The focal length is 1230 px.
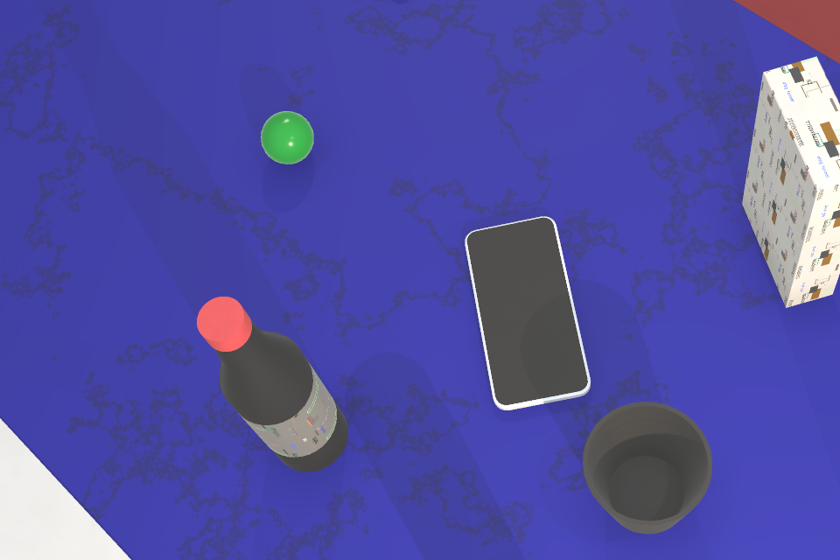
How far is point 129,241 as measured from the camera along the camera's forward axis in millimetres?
1058

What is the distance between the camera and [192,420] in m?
0.978

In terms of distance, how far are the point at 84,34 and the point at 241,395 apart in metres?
0.511

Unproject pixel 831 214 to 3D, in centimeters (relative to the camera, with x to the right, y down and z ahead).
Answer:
(27.1, -4.3, 80.9)

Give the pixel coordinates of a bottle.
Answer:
[274,388]

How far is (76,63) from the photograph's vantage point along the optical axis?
3.775 ft

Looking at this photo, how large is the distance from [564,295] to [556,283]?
12 millimetres

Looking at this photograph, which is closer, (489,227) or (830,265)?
(830,265)

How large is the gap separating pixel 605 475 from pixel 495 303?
0.546ft

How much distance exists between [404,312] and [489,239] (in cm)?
9.1

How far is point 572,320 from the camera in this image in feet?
3.126

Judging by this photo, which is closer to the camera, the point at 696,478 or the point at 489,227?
the point at 696,478

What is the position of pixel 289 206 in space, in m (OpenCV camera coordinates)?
(-0.112, -0.062, 1.047)

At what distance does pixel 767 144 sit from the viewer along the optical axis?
33.68 inches

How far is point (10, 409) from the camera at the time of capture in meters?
1.008

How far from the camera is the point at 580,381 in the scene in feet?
3.054

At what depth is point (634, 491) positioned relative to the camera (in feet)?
2.931

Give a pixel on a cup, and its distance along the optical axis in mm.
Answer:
(647, 465), 900 mm
